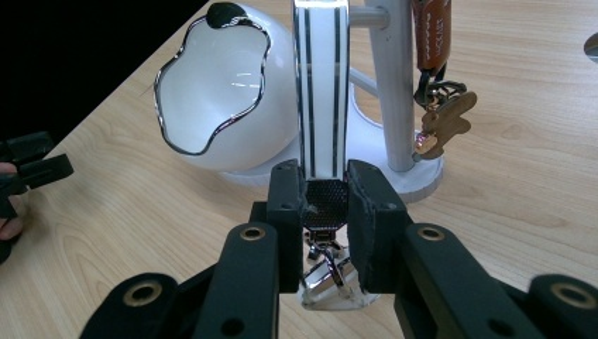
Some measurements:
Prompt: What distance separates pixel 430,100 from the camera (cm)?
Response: Roughly 16.6 centimeters

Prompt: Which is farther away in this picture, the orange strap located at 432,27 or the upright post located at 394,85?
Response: The upright post

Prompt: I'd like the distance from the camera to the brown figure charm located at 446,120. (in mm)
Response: Roughly 182 millimeters

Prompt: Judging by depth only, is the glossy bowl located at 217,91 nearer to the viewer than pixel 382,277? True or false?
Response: False

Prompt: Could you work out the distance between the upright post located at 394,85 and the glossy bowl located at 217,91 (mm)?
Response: Roughly 187 millimeters

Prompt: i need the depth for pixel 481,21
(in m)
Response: Roughly 0.296 meters

